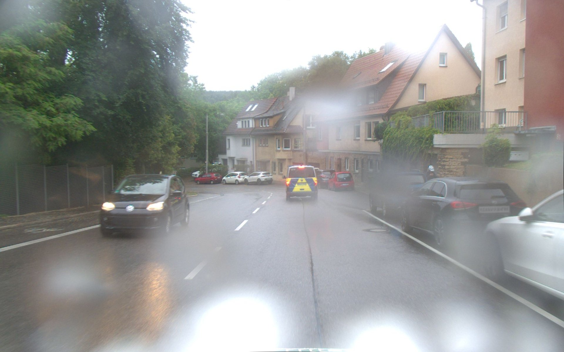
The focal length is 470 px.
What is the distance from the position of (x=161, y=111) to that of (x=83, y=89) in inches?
142

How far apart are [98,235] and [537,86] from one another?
60.7ft

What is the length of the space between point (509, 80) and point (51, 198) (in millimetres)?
23257

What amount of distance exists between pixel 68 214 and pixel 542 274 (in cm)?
1538

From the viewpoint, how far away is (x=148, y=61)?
1838 cm

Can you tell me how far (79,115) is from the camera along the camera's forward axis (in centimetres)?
1739

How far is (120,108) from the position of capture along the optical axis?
18297mm

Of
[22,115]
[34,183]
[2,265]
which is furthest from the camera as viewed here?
[34,183]

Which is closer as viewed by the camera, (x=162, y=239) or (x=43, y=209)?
(x=162, y=239)

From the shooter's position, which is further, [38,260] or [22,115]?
[22,115]

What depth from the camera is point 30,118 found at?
47.0 feet

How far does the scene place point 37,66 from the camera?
1547 cm

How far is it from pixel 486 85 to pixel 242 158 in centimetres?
4295

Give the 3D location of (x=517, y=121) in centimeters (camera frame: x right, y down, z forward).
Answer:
(1220, -261, 2506)

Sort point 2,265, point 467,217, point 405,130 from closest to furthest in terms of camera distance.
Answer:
point 2,265, point 467,217, point 405,130

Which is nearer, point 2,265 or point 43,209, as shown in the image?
point 2,265

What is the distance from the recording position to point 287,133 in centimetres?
5722

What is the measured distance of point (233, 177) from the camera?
201 feet

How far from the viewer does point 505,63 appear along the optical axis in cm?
2656

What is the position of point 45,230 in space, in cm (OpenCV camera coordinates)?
(-655, 149, 1285)

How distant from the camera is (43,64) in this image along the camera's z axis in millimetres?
16501

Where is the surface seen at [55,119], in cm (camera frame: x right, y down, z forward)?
(-753, -168, 1548)

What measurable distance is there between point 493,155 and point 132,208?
470 inches
